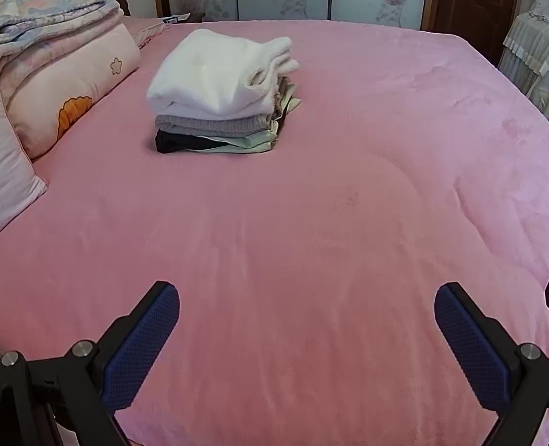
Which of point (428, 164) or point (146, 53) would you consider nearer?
point (428, 164)

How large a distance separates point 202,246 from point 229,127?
25.7 centimetres

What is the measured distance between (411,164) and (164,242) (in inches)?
18.34

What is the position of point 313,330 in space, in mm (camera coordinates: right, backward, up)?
(45, -354, -131)

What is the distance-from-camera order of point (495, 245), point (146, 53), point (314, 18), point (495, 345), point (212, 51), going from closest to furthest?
point (495, 345) < point (495, 245) < point (212, 51) < point (146, 53) < point (314, 18)

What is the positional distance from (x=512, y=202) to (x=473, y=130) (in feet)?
0.83

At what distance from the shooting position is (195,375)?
323mm

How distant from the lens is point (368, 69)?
86.6cm

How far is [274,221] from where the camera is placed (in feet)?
1.55

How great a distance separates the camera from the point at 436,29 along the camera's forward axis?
2142 millimetres

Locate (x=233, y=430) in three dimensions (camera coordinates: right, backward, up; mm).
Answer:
(-51, -280, -233)

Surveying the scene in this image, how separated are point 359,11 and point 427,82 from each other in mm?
1467

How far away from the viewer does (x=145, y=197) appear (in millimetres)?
524

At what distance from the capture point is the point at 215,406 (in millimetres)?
299

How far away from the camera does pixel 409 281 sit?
1.247 ft

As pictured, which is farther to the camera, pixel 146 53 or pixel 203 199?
pixel 146 53

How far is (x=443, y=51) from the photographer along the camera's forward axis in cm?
103.1
